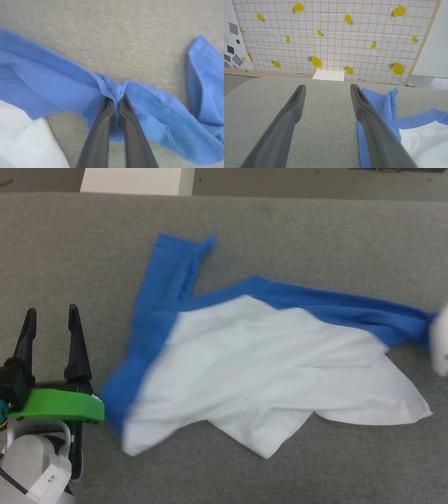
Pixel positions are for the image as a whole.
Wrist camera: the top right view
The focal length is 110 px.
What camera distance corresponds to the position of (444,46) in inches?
35.86

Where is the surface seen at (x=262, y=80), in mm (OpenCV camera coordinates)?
(-247, -10, 360)

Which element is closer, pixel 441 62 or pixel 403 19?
pixel 403 19

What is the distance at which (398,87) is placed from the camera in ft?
1.195

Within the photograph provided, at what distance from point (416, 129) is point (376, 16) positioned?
659 mm

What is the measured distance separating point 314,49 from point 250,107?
63.4 centimetres

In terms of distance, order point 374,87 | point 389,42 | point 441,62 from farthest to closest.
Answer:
point 441,62 → point 389,42 → point 374,87

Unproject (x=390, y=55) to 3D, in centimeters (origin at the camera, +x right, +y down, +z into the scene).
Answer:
(36.4, -19.1, 79.3)

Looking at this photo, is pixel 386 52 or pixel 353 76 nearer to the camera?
pixel 386 52

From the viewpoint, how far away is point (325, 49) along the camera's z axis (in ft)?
2.609

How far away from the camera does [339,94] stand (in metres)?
0.304

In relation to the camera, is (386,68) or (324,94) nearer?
(324,94)

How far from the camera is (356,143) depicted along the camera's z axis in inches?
7.65

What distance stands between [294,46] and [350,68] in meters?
0.444

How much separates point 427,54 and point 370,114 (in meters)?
1.157

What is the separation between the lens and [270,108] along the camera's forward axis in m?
0.248

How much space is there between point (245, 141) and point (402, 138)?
0.271 m

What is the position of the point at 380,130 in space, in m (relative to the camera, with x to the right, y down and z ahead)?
(0.025, 0.026, 0.067)

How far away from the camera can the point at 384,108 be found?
0.849 feet

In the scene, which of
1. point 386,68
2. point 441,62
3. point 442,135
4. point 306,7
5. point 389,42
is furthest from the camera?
point 441,62

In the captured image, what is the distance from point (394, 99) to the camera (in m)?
0.284

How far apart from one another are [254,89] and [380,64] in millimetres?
774

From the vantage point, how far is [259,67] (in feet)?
3.021
